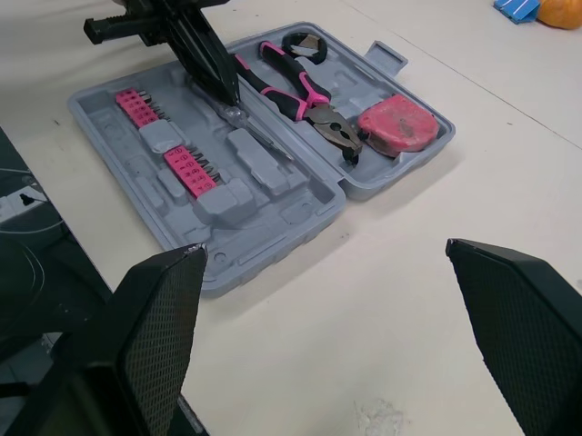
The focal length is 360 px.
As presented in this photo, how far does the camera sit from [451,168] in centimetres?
30.3

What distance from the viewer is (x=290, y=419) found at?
0.18 meters

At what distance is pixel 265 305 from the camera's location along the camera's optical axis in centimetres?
21.5

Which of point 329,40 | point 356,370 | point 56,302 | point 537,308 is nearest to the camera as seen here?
point 537,308

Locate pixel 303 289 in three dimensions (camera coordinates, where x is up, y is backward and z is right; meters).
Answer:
(-0.044, -0.224, 0.005)

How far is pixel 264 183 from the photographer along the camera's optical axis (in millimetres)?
251

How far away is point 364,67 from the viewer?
343 mm

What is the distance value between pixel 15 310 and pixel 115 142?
9.56 inches

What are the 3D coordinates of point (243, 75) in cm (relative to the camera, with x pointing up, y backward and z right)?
(12.6, -31.6, -4.5)

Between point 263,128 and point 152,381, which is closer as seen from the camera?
point 152,381

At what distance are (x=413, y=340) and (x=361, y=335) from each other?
3.2 centimetres

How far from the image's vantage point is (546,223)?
0.914 ft

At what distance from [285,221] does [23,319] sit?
1.112ft

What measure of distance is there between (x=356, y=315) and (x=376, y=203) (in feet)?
0.30

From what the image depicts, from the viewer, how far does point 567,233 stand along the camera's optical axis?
0.906 ft

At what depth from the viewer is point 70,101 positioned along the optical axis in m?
0.28

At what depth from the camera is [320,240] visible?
24.8 centimetres

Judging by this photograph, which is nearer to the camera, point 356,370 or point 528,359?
point 528,359

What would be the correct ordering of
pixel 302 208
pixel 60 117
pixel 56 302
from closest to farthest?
pixel 302 208
pixel 60 117
pixel 56 302

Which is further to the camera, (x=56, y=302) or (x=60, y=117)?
(x=56, y=302)

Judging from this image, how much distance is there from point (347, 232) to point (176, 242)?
0.12m

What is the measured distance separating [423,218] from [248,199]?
0.13 m

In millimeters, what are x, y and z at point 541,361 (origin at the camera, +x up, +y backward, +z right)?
(-26, -65, 45)
